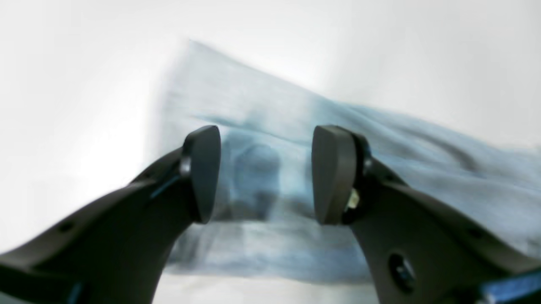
From where this photo was taken, how far away is point x=91, y=193?
(A) 0.361 meters
(B) 0.172 meters
B
Report the depth value at point x=463, y=22.
(A) 0.146 meters
(B) 0.558 meters
(C) 0.228 meters
(D) 0.356 meters
C
Does point x=376, y=133 lie beyond 0.5 meters of the camera?
(A) No
(B) Yes
A
between point x=170, y=49 and point x=416, y=139 which is further from camera
(A) point x=170, y=49
(B) point x=416, y=139
B
Need depth of point x=524, y=14 from the camera.
(A) 0.244 meters
(B) 0.401 meters
A
